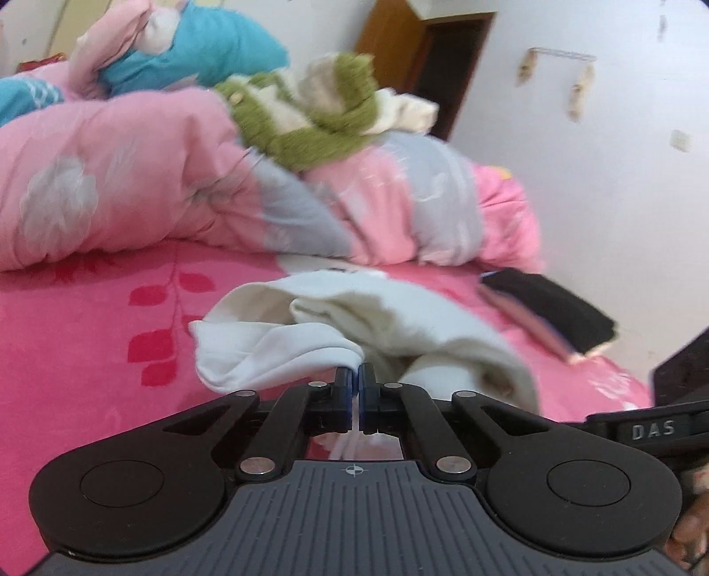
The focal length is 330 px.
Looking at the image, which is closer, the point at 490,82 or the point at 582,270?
the point at 582,270

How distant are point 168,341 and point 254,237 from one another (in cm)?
22.1

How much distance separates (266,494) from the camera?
0.054 metres

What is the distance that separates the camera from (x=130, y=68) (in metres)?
0.334

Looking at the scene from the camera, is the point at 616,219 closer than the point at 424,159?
No

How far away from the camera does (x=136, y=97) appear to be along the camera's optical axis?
0.270 meters

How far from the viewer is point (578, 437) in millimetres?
64

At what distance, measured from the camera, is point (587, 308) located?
24.36 inches

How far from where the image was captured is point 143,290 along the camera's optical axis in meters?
0.316

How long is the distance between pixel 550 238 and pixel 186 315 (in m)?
1.453

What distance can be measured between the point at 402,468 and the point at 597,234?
146.2 cm

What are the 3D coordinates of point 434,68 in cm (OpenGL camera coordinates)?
(55.4, 160.9, -195.1)

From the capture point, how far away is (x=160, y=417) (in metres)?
0.202

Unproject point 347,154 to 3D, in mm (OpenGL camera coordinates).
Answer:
(-15, 209, -477)

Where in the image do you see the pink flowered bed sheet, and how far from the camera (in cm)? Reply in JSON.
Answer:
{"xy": [88, 354], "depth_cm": 21.3}

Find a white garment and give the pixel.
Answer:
[399, 319]

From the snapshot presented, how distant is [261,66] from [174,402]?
0.569 metres

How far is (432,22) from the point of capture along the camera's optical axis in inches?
72.13

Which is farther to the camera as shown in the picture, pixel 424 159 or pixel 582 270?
pixel 582 270
